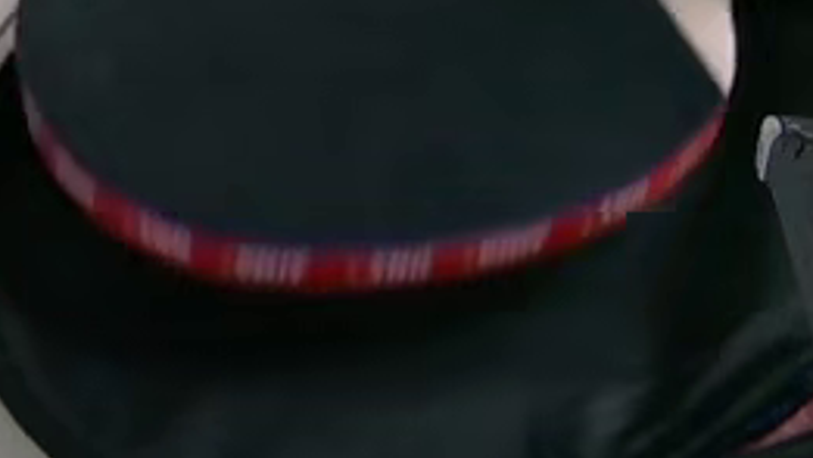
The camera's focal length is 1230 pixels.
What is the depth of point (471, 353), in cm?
25.2
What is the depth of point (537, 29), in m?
0.27
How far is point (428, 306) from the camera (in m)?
0.26
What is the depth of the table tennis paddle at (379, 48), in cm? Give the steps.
True size: about 14.7 cm
Edges: (20, 48), (689, 48)
Size in pixels = 689 - 20 = 669 px
Distance = focal length * true size / size in pixels = 1230 * 14.7 / 669 = 27.0 cm
